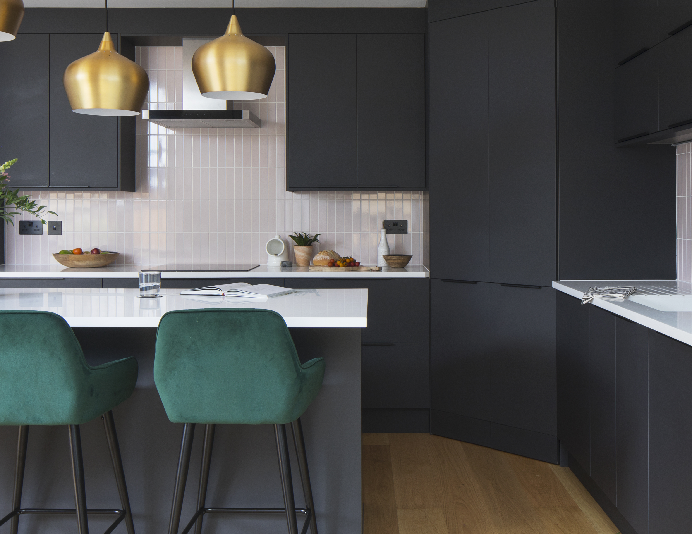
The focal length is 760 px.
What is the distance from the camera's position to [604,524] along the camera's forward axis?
2.94 metres

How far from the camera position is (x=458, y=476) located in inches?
140

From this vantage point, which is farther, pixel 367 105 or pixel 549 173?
pixel 367 105

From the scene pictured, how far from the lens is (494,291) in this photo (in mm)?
3911

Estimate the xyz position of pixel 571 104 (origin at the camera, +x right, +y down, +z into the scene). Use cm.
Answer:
(110, -79, 365)

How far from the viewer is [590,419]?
10.1 ft

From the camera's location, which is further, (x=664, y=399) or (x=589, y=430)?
(x=589, y=430)

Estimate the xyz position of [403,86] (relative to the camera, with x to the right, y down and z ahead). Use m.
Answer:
(0.34, -1.08, 4.53)

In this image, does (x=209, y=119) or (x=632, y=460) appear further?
(x=209, y=119)

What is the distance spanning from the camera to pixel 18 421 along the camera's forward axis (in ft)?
7.36

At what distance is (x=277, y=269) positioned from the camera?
469 centimetres

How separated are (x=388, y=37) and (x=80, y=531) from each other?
129 inches

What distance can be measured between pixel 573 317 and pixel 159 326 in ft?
6.32

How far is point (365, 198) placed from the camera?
494 centimetres

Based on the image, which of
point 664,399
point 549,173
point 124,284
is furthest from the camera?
point 124,284

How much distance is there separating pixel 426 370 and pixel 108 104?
2329 mm

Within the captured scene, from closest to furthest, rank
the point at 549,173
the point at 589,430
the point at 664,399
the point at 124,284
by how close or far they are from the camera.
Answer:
the point at 664,399
the point at 589,430
the point at 549,173
the point at 124,284

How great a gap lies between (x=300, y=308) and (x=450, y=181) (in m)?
1.83

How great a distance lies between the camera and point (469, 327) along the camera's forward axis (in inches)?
160

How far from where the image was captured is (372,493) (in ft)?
10.9

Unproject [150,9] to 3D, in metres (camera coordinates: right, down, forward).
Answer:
(-1.17, -1.54, 4.66)

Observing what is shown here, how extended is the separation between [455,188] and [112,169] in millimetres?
2130

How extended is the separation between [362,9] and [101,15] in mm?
1571
